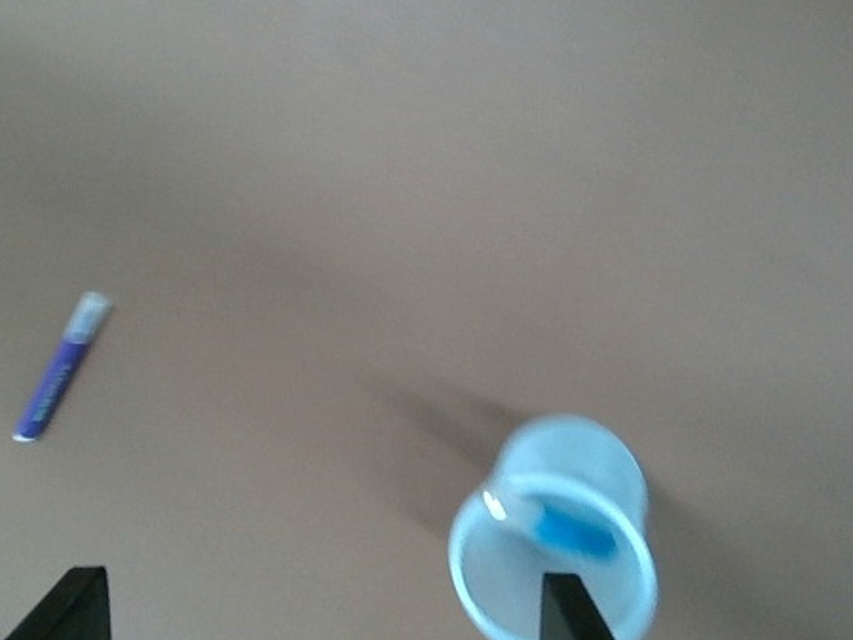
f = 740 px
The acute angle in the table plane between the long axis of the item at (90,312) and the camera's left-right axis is 58°.
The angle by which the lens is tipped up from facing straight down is 19°.
